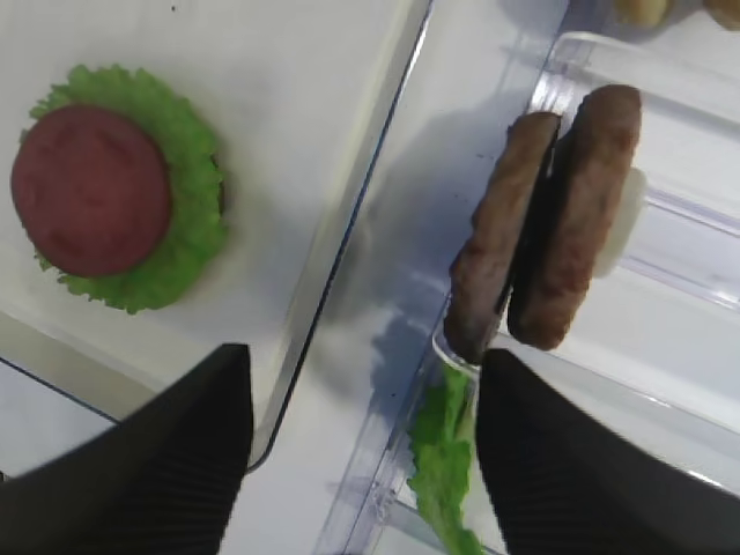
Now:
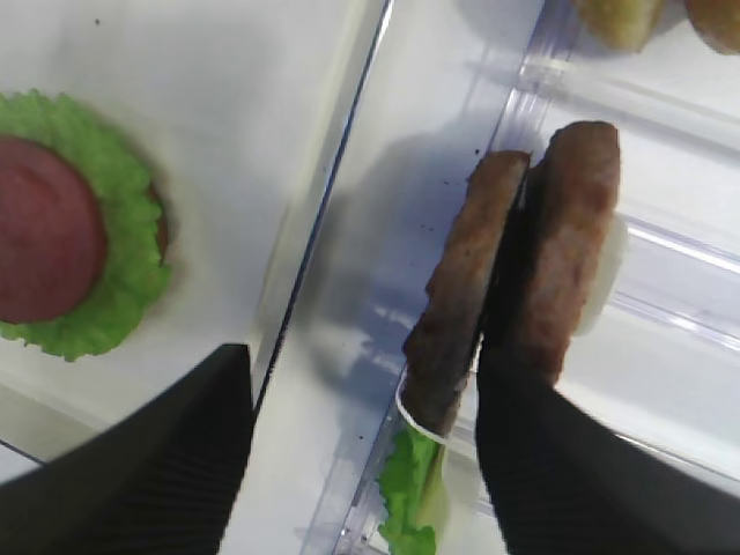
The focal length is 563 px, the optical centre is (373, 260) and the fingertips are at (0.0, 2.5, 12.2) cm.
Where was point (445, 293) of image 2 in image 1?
[488, 220]
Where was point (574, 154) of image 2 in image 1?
[602, 103]
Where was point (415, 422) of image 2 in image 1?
[452, 355]
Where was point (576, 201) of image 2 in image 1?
[603, 141]
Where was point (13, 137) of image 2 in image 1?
[94, 107]
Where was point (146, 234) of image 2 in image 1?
[209, 195]
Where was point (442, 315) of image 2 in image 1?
[485, 238]
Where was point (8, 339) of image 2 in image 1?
[75, 294]
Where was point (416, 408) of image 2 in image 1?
[457, 335]
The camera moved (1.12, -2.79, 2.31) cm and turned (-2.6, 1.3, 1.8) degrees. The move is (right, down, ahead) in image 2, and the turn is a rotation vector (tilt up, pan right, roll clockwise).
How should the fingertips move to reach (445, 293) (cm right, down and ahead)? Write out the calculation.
Same point in image 1: (488, 220)
Lens distortion: small
Without the rotation = (488, 220) rotated by (2.6, -1.3, -1.8) degrees = (474, 191)
Parallax in y = 191 - 293 = -102 px
Pixels from centre = 191 - 260 = -69 px
Depth = (focal length × move down - pixels from centre × move ahead) / parallax = (563 × (-2.79) - (-69) × 2.31) / (-102) = (-1570.77 - (-159.39)) / (-102) = -1411.38 / (-102) = 13.8 cm
Right of the camera = (x - centre x) × depth / focal length = (445 - 373) × 13.8 / 563 = 1.8 cm
Down from the camera = (y - centre y) × depth / focal length = (293 - 260) × 13.8 / 563 = 0.8 cm
From the fingertips = (right, down, depth) - fingertips = (1.8, 0.8, 13.8) - (0.0, 2.5, 12.2) = (1.8, -1.7, 1.6) cm
If I closed now, would that point be between the fingertips? no
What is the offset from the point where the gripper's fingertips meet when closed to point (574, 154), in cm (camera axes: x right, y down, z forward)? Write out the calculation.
Same point in image 1: (602, 103)
Lens distortion: small
Without the rotation = (602, 103) rotated by (2.6, -1.3, -1.8) degrees = (585, 70)
Parallax in y = 70 - 154 = -84 px
Pixels from centre = 70 - 260 = -190 px
Depth = (focal length × move down - pixels from centre × move ahead) / parallax = (563 × (-2.79) - (-190) × 2.31) / (-84) = (-1570.77 - (-438.9)) / (-84) = -1131.87 / (-84) = 13.5 cm
Right of the camera = (x - centre x) × depth / focal length = (574 - 373) × 13.5 / 563 = 4.8 cm
Down from the camera = (y - centre y) × depth / focal length = (154 - 260) × 13.5 / 563 = -2.5 cm
From the fingertips = (right, down, depth) - fingertips = (4.8, -2.5, 13.5) - (0.0, 2.5, 12.2) = (4.8, -5.0, 1.3) cm
If I closed now, would that point be between the fingertips? no
